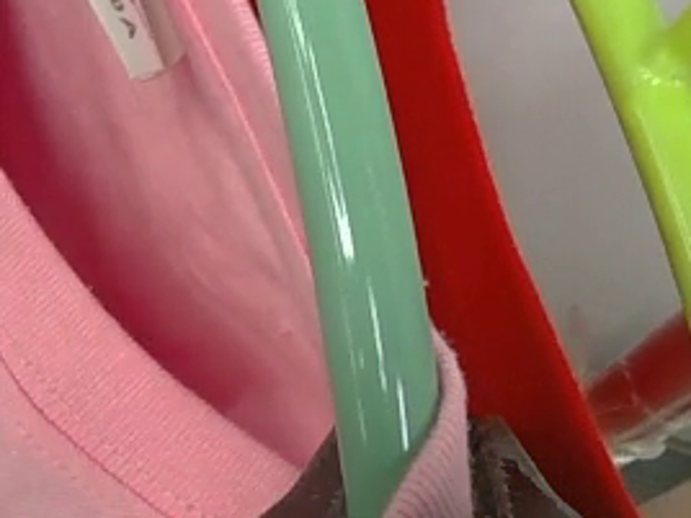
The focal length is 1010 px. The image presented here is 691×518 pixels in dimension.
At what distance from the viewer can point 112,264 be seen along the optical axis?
6.70 inches

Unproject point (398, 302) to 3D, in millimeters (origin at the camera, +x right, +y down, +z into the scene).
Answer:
(5, 4, 98)

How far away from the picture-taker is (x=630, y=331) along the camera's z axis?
0.590 metres

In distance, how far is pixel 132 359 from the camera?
6.07 inches

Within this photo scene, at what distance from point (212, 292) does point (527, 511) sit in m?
0.072

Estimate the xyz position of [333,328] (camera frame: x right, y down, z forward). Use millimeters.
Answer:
(-1, 7, 97)

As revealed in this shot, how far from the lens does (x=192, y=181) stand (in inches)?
6.11

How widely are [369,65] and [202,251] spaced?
63mm

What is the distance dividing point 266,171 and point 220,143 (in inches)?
0.53

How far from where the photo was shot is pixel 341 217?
0.322 ft

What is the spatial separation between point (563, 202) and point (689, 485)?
0.159 metres

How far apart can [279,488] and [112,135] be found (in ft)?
0.205

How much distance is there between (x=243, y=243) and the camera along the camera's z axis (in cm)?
15.1

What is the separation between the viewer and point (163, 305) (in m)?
0.165

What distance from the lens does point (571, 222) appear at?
0.521m

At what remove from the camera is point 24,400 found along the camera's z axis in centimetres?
15.5

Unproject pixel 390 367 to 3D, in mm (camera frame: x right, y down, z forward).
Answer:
(4, 10, 96)

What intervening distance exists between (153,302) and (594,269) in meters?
0.419
